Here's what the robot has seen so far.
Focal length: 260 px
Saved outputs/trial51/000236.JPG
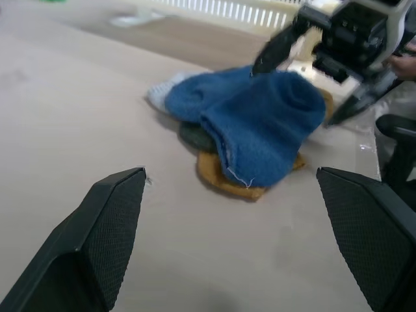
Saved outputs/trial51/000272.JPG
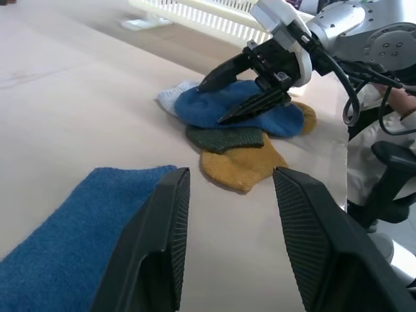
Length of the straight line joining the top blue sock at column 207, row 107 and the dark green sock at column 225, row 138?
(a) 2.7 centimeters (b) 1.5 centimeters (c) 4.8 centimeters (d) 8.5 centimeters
(c) 4.8 centimeters
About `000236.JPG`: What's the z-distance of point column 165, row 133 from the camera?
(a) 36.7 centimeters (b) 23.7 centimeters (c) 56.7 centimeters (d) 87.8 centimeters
(b) 23.7 centimeters
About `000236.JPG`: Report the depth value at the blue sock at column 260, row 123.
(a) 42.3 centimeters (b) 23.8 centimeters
(b) 23.8 centimeters
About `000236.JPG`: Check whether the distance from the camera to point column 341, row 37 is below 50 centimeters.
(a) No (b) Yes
(b) Yes
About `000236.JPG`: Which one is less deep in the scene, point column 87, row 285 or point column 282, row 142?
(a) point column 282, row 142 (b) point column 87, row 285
(b) point column 87, row 285
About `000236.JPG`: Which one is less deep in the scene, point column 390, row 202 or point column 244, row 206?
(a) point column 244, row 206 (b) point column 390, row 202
(b) point column 390, row 202
